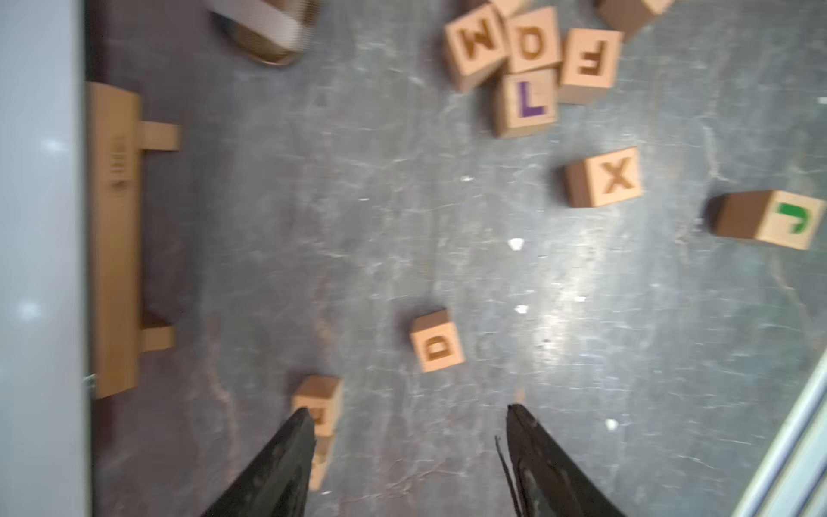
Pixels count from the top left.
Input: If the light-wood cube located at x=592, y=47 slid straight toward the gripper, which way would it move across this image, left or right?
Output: left
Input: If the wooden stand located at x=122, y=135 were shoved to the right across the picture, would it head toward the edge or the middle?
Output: the middle
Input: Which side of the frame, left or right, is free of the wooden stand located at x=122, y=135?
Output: right
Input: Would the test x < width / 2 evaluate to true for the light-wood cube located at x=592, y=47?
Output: no
